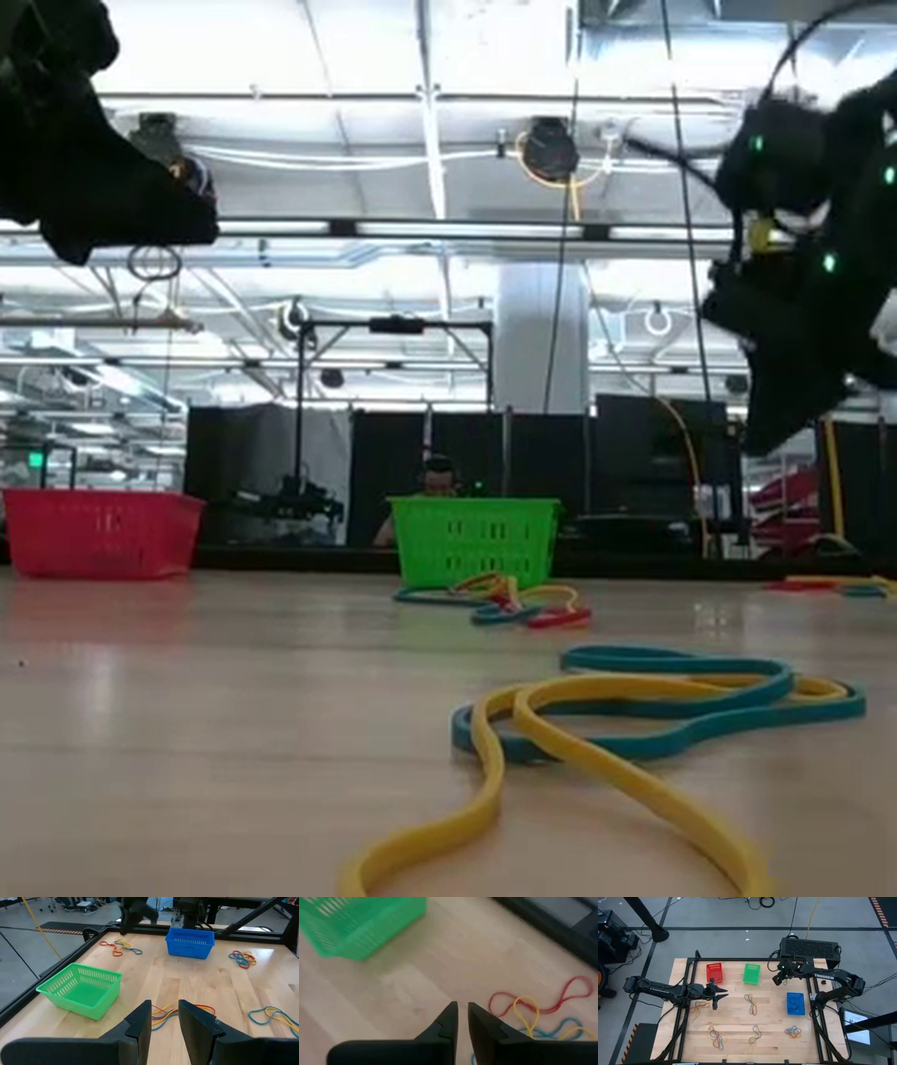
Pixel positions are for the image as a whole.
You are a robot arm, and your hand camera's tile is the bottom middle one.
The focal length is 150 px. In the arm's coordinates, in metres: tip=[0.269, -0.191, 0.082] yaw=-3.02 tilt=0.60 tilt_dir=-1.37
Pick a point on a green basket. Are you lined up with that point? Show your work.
Green basket: at (360, 920)
Where the gripper would land, going straight down: (461, 1012)
Offset right in the image ≈ -0.150 m
Offset up in the image ≈ 0.135 m
Image right, in the arm's axes = (cos(yaw), sin(yaw)) = (cos(-3.02), sin(-3.02)) = (-0.993, -0.121)
Image up, in the arm's axes = (-sin(yaw), cos(yaw)) = (0.121, -0.993)
Move = offset right × image right + offset up × image up = -0.150 × (-0.993, -0.121) + 0.135 × (0.121, -0.993) = (0.165, -0.116) m
New position = tip + move = (0.269, -0.191) + (0.165, -0.116) = (0.434, -0.307) m
Distance to move = √(0.165² + (-0.116)²) = 0.202 m
Lined up (within 0.02 m)? 0.202 ≥ 0.02, so no
